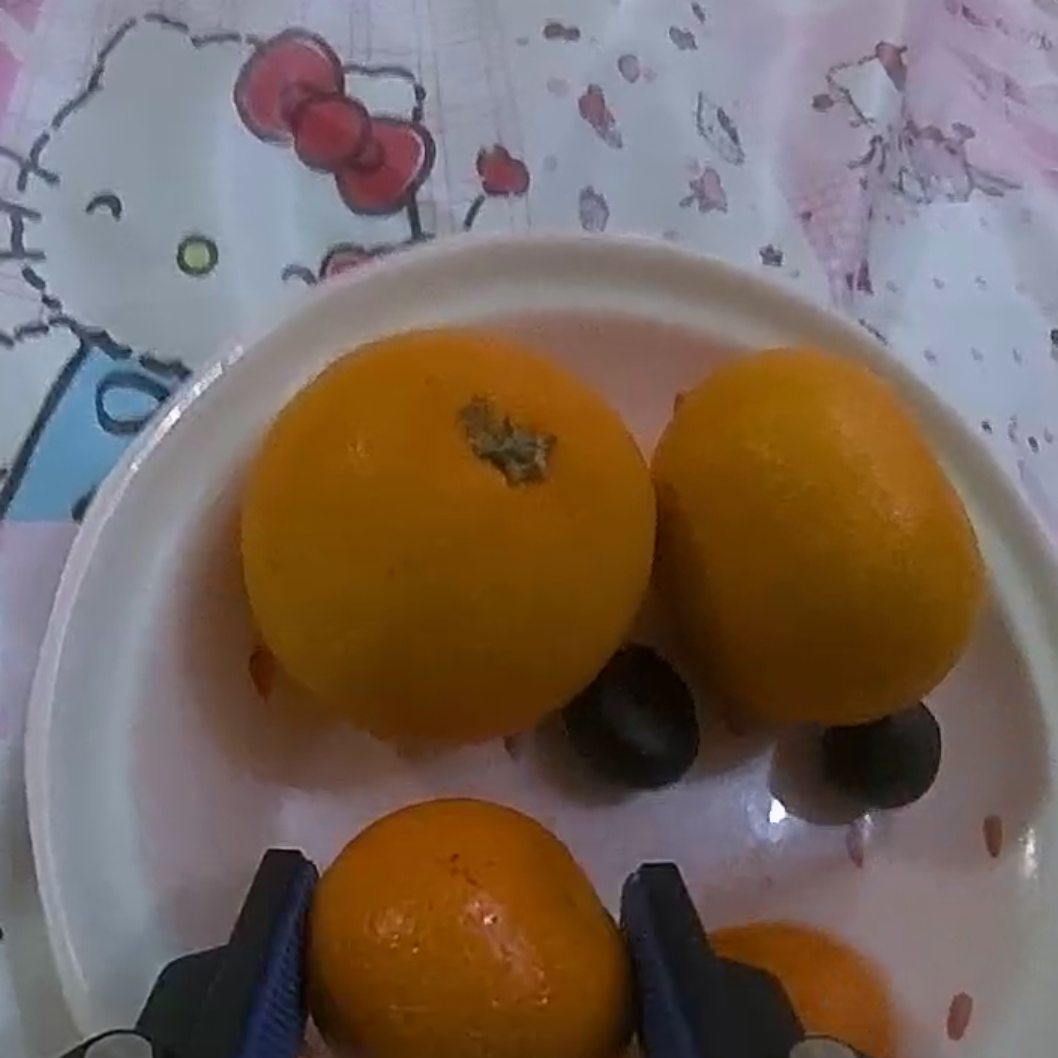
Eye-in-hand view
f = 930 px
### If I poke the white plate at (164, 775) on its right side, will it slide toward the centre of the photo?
no

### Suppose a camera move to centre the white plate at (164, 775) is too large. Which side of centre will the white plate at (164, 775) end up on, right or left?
right

